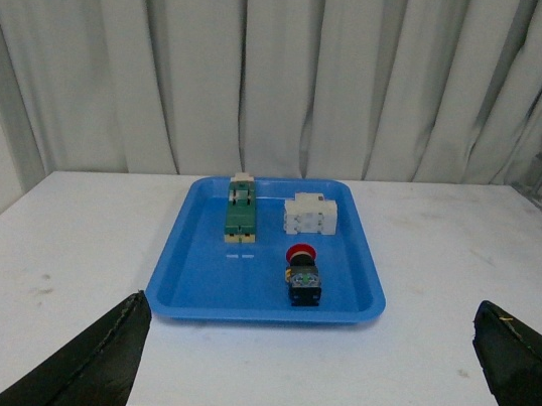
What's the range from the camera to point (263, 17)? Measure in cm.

60.0

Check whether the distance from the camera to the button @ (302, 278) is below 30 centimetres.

nope

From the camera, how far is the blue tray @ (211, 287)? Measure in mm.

491

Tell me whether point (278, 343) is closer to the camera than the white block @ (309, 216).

yep

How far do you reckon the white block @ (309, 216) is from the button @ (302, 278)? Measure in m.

0.141

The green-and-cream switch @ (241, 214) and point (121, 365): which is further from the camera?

green-and-cream switch @ (241, 214)

